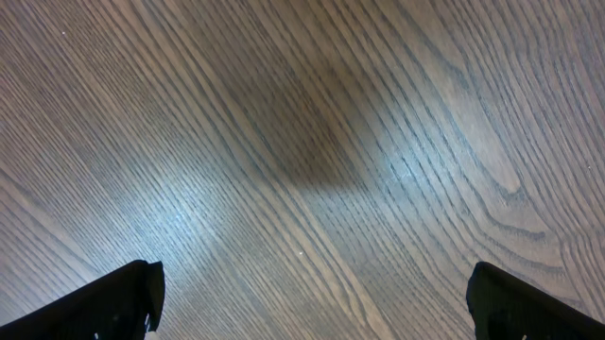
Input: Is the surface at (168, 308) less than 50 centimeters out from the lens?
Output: yes
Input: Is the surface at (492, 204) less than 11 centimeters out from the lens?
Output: no
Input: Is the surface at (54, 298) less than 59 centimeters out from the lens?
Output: yes
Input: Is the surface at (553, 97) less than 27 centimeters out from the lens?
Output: yes
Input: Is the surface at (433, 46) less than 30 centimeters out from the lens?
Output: yes
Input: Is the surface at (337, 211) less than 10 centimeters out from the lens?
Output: no
